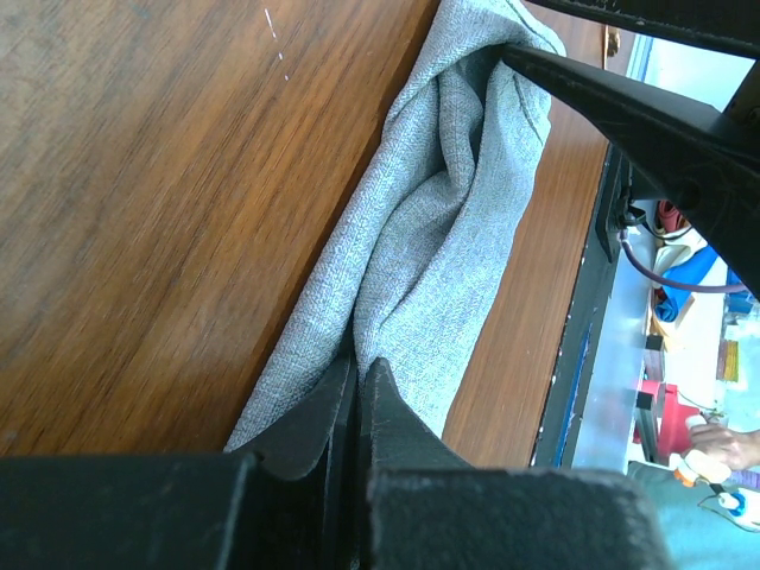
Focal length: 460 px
Along the approach axis, how far is the cloth at (x=416, y=254) ahead of the jaws in m? Use a full sentence.
Answer:
Along the tool axis, the cloth at (x=416, y=254) sits beyond the tool tip by 0.028 m.
For alignment with the cloth at (x=416, y=254), is a left correction of the hand required? Yes or no?
Answer:
no
